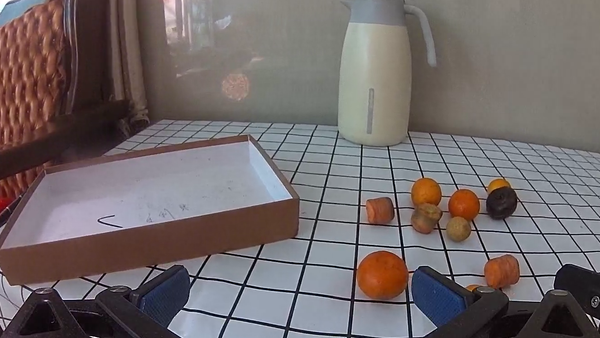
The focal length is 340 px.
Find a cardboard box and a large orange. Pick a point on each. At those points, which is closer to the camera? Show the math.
Cardboard box: pixel (157, 206), depth ≈ 39.9 cm
Large orange: pixel (381, 271), depth ≈ 25.5 cm
Compare the depths: 25.5 < 39.9
Answer: large orange
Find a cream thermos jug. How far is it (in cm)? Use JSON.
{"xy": [376, 66], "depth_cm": 52.7}
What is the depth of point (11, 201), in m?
0.609
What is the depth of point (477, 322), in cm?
7.3
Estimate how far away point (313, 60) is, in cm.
67.4
